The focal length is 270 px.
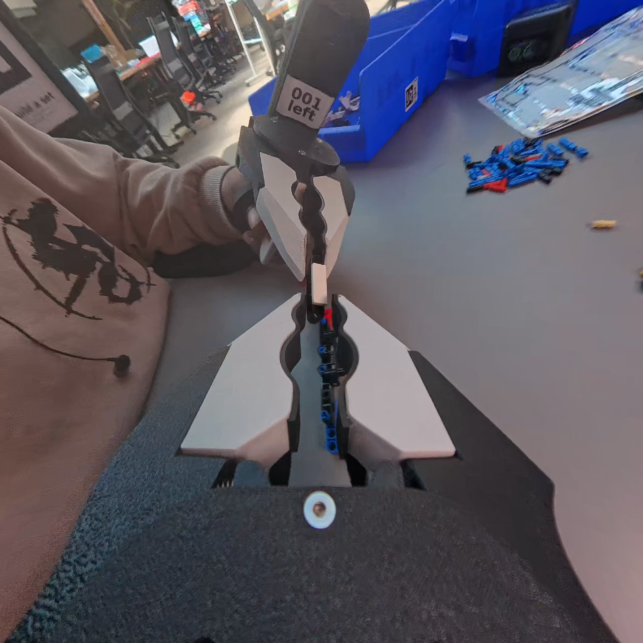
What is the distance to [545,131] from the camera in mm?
299

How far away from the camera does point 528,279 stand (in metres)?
0.209

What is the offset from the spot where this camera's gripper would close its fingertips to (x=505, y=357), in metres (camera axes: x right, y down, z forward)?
(0.124, 0.039, 0.029)

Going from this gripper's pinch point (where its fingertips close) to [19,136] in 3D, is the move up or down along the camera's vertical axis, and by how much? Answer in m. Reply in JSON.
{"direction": "up", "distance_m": 0.171}

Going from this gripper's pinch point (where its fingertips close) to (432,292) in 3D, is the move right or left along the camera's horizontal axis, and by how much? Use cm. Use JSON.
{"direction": "right", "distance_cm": 9.5}

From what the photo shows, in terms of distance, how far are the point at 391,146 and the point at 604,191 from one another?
0.262 meters

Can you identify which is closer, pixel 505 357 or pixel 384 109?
pixel 505 357

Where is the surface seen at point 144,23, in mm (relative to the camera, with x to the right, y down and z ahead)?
(-2811, -4737, 4285)

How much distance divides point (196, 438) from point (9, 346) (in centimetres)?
22.7

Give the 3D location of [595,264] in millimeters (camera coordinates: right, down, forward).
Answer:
(202, -42, 199)

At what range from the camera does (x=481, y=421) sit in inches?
2.78

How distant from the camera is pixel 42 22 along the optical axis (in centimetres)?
402.9

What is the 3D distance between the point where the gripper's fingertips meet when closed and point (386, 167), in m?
0.305

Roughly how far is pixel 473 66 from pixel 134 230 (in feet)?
1.869

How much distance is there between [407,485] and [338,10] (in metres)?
0.245

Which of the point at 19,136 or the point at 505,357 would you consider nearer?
the point at 505,357

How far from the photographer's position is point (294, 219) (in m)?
0.161

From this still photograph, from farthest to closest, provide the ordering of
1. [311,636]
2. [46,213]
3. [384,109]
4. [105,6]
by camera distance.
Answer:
[105,6]
[384,109]
[46,213]
[311,636]

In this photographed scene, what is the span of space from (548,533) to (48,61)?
887 mm

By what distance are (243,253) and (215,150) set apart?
3.566m

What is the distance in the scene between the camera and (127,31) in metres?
4.290

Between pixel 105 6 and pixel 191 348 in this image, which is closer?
pixel 191 348

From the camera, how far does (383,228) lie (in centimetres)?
30.0

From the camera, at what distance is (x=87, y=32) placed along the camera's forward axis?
168.30 inches

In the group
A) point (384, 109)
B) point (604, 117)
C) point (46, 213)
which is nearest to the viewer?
point (46, 213)

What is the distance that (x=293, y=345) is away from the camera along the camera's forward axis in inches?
4.01

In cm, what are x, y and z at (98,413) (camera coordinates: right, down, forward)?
(-18.0, 7.4, 21.9)
